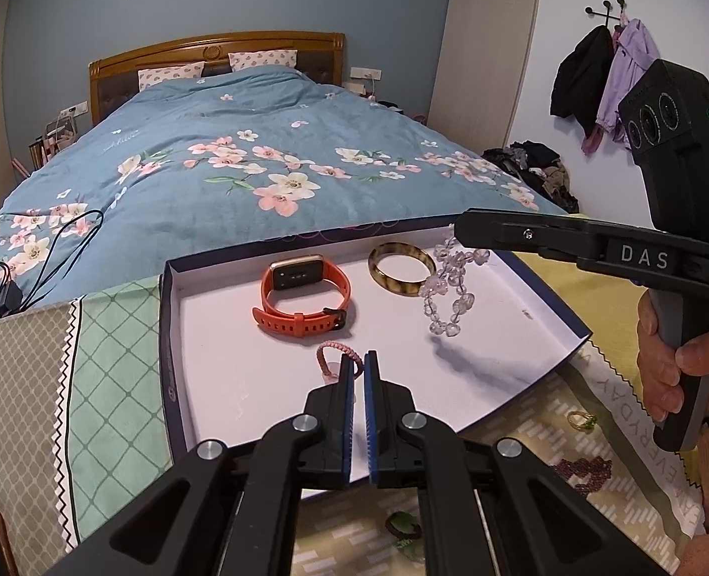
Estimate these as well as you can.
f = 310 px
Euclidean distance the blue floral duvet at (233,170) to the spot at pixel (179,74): 155.1 centimeters
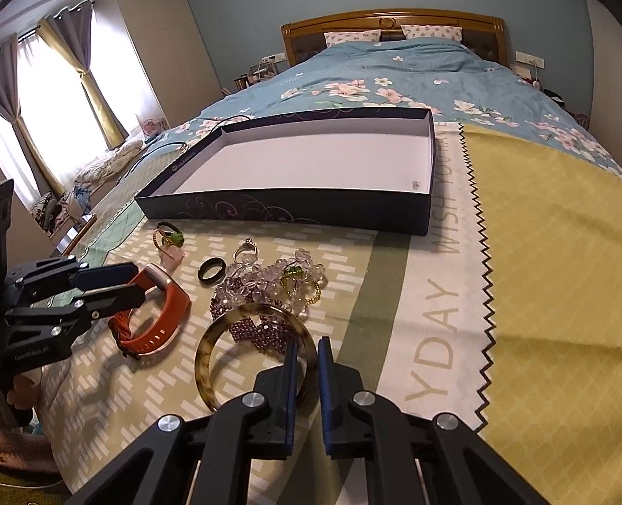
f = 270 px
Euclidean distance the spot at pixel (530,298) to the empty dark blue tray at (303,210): 15.7 centimeters
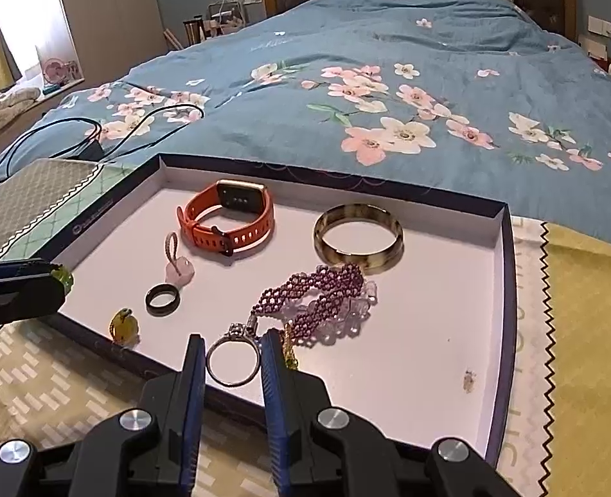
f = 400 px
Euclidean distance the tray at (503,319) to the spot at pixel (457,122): 50.7 centimeters
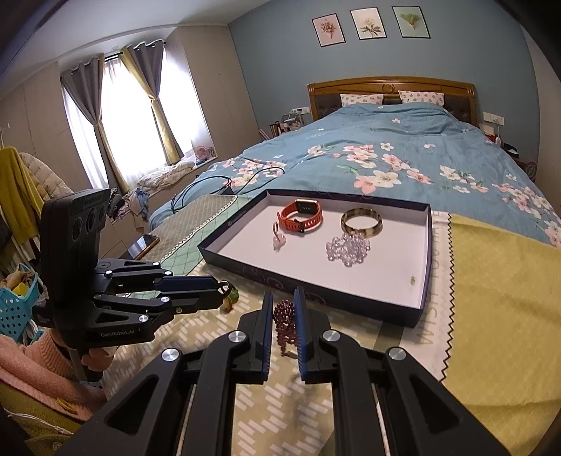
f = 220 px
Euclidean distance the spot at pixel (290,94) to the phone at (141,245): 258.6 centimeters
